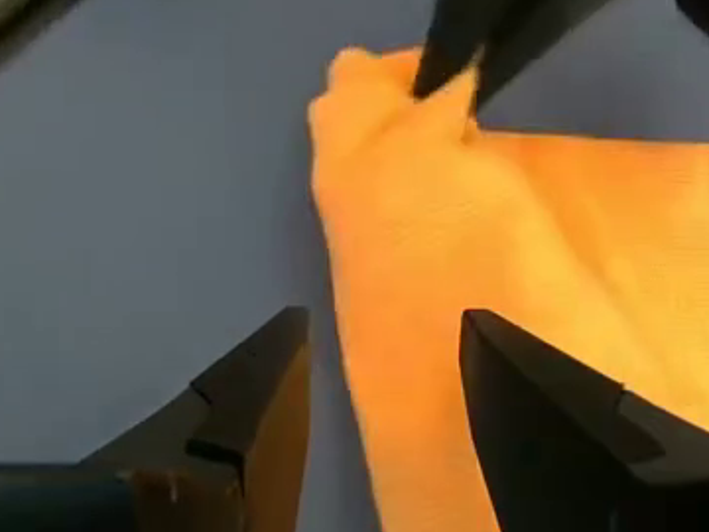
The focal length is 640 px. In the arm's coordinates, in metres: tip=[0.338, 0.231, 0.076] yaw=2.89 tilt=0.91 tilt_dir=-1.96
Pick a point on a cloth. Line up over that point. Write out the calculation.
Cloth: pixel (680, 257)
Where the gripper would land: (318, 434)
Gap right in the image ≈ 0.109 m
Gap up in the image ≈ 0.054 m
Image right, in the arm's axes = (cos(yaw), sin(yaw)) = (cos(2.89), sin(2.89)) = (-0.969, 0.249)
Image up, in the arm's axes = (-sin(yaw), cos(yaw)) = (-0.249, -0.969)
Move = gap right × image right + gap up × image up = 0.109 × (-0.969, 0.249) + 0.054 × (-0.249, -0.969) = (-0.119, -0.025) m
Goal = tip + move = (0.338, 0.231) + (-0.119, -0.025) = (0.219, 0.206) m
Length of the move = √((-0.119)² + (-0.025)²) = 0.122 m
Already lined up (within 0.02 m)? 0.122 ≥ 0.02, so no
